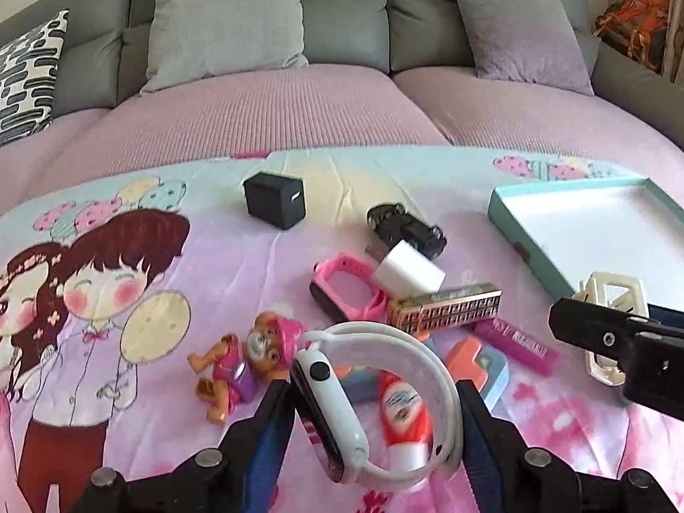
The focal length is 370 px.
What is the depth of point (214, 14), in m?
0.608
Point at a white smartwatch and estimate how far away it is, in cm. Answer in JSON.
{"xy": [358, 343], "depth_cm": 11.9}
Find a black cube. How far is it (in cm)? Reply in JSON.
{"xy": [275, 197], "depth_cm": 30.0}
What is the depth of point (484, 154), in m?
0.447
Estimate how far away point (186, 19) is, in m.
0.597
